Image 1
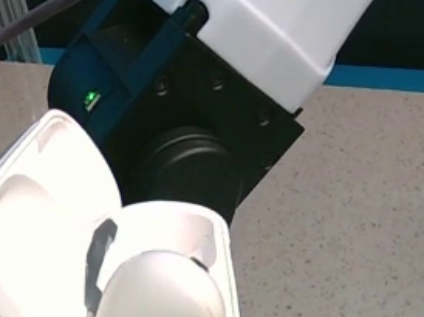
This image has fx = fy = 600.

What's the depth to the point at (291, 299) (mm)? 465 mm, roughly.
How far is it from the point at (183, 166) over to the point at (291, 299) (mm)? It comes to 320 mm.
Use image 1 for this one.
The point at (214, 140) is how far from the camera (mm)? I'd estimate 178 mm.
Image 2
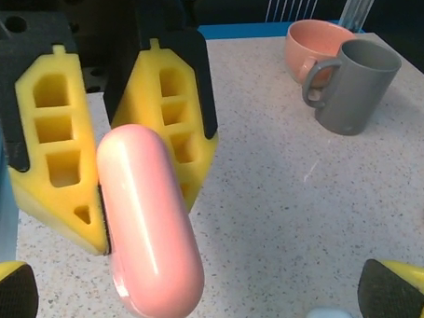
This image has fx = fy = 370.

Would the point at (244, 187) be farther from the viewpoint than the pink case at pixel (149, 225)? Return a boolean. True
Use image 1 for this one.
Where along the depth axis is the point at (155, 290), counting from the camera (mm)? Maybe 72 mm.
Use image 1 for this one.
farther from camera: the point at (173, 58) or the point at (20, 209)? The point at (173, 58) is further.
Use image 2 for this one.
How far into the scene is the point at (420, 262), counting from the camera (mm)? Somewhere near 410 mm.
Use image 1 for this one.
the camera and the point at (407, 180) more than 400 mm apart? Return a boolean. True
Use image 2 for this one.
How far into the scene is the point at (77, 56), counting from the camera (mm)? Roughly 108 mm.
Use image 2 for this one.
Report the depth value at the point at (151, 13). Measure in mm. 122 mm from the camera.
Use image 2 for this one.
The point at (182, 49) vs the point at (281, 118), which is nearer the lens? The closer one is the point at (182, 49).
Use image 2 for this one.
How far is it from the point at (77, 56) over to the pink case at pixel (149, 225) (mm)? Roughly 56 mm.
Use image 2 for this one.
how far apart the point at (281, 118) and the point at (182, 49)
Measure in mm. Around 444 mm, point to point.
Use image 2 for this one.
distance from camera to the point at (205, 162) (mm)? About 130 mm from the camera.
